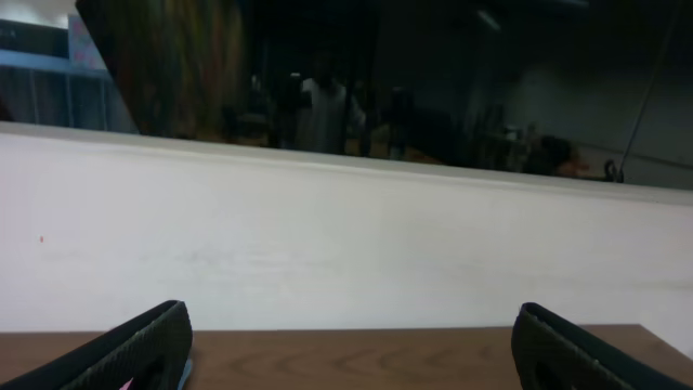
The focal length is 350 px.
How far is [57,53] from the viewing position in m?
0.657

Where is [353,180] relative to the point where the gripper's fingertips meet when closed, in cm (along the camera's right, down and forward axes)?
(1.0, -6.5, 62.2)

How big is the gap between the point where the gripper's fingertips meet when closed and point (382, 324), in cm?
78.0

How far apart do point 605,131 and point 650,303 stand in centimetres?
49.7

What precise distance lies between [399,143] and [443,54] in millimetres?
219

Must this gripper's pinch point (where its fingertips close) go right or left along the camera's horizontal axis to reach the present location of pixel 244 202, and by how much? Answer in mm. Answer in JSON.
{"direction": "left", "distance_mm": 205}

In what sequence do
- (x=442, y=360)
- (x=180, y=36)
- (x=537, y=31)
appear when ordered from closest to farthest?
(x=180, y=36), (x=442, y=360), (x=537, y=31)

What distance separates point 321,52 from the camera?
29.23 inches

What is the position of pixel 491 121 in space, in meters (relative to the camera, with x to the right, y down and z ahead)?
(0.341, -0.178, 0.845)

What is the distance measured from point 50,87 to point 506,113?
3.177 feet

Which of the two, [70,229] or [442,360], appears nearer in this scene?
[70,229]

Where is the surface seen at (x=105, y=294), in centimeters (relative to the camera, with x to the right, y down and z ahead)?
(-48.0, 19.4, 68.6)

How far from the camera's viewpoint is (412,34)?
0.763 m

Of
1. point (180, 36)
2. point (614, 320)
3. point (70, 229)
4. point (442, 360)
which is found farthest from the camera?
point (614, 320)

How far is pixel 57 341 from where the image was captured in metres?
0.643

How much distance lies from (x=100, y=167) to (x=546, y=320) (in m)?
0.739

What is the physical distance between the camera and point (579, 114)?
880mm

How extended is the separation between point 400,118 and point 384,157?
0.095 m

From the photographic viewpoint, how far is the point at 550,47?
822 mm

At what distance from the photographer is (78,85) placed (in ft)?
2.213

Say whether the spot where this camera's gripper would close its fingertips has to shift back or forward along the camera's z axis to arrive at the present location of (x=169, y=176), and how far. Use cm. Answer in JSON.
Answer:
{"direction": "forward", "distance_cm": 55.5}

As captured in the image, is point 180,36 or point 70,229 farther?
point 180,36

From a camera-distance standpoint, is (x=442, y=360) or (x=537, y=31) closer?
(x=442, y=360)

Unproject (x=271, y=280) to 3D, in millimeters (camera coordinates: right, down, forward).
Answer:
(-165, 178, 742)

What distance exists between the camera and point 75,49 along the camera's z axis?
66.1 cm

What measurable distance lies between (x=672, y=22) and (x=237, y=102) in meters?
1.063

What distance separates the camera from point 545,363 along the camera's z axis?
0.265ft
